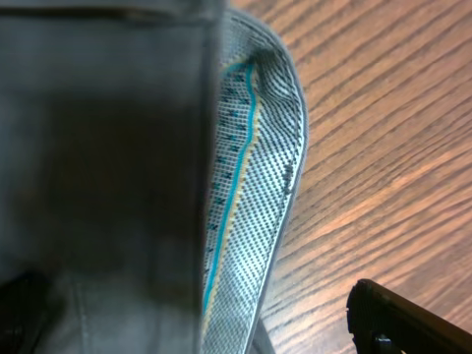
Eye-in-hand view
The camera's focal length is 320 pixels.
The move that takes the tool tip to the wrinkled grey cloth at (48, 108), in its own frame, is 6.6 centimetres to the left, 3.8 centimetres up and 6.9 centimetres forward.
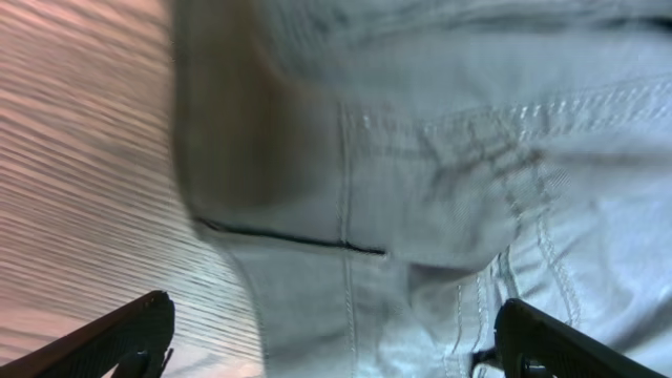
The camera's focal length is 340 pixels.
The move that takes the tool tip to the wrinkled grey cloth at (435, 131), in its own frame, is 4.4 centimetres to the right, 2.9 centimetres up and 7.6 centimetres forward.
